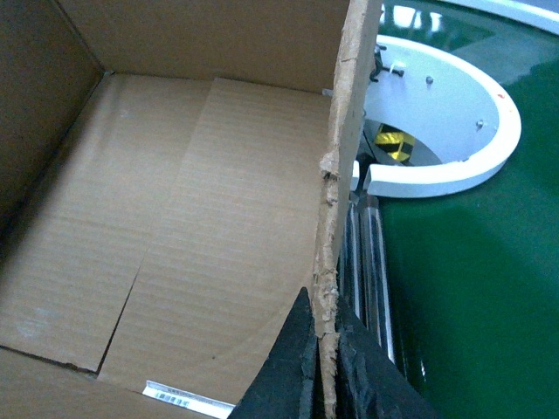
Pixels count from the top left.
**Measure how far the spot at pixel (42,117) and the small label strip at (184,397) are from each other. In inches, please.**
11.2

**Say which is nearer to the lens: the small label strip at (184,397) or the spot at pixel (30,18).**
small label strip at (184,397)

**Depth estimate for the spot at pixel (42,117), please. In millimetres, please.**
329

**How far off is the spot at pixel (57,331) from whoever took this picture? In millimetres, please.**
270

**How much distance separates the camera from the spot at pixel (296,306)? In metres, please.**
0.083

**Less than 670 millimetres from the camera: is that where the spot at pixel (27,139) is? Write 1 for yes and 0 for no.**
1

